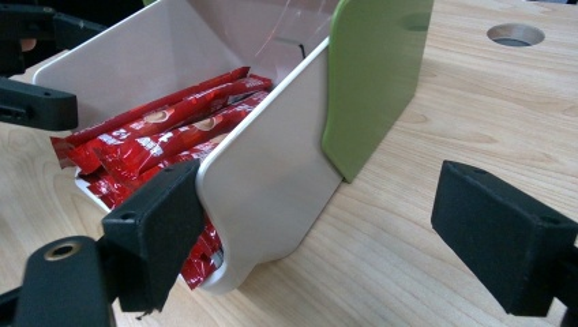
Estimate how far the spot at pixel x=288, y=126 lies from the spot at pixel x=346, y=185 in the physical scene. That's roughly 0.118 meters.
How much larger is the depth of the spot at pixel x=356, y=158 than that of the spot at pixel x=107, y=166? Just about 0.029 meters.
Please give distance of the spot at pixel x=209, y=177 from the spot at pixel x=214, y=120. I'd say 0.114 meters.
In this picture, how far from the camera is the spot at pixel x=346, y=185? I'd say 0.213 meters.
